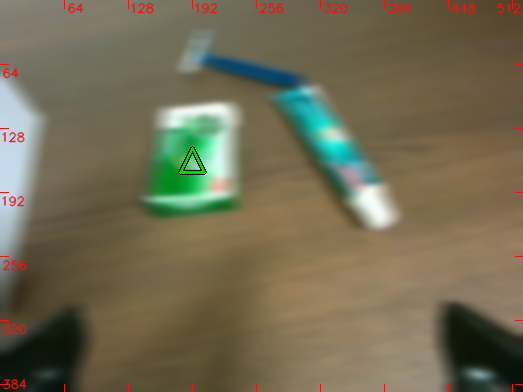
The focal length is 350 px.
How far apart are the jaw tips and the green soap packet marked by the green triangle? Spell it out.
Seventeen centimetres.
